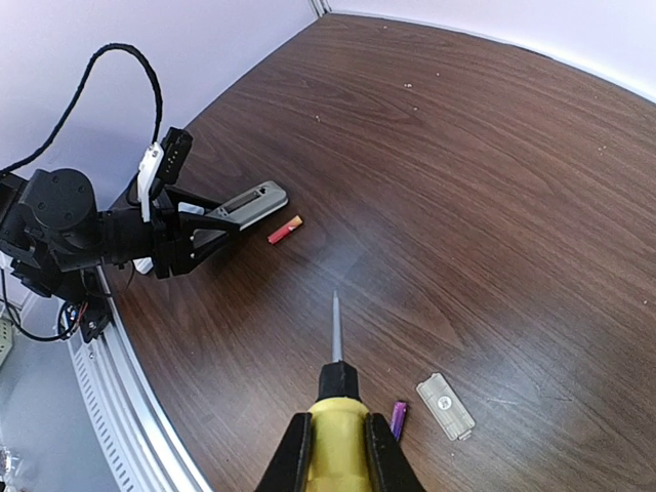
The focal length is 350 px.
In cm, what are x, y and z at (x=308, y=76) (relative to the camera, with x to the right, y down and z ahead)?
(-4.4, -29.1, 55.7)

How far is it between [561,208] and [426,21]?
1.498 ft

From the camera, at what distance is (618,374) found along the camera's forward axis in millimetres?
210

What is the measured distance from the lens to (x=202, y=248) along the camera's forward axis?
0.361 metres

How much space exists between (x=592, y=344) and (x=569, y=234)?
0.359 feet

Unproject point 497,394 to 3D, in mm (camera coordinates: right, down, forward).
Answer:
(135, 123, 245)

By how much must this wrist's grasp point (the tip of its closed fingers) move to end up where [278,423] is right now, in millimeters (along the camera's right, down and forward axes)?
(-53, 114, 201)

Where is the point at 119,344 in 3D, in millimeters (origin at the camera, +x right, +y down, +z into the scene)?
(-295, 140, 405)

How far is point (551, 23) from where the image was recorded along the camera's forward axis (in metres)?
0.374

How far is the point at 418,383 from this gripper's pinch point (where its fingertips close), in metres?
0.204

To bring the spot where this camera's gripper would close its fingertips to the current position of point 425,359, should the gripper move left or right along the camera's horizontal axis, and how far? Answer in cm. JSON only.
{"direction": "right", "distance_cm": 7.8}

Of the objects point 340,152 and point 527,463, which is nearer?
point 527,463

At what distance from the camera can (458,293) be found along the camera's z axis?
0.299 meters

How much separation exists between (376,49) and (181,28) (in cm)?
38.0

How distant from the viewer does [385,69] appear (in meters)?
0.496

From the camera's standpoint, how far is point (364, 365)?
29.6 cm

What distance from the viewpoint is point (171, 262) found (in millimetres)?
330

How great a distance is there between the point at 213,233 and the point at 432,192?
24.3cm

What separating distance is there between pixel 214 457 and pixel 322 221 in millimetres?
281

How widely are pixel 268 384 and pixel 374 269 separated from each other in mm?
155

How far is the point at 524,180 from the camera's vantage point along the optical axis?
0.328 meters

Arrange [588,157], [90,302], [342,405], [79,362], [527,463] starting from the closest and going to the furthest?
[342,405], [527,463], [588,157], [79,362], [90,302]

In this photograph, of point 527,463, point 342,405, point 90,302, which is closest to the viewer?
point 342,405

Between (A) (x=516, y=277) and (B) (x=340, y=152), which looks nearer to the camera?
(A) (x=516, y=277)

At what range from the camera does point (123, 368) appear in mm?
383

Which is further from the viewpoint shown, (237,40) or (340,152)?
(237,40)

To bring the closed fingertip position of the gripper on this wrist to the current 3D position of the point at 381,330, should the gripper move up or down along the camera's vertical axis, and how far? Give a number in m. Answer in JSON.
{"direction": "down", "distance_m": 0.024}
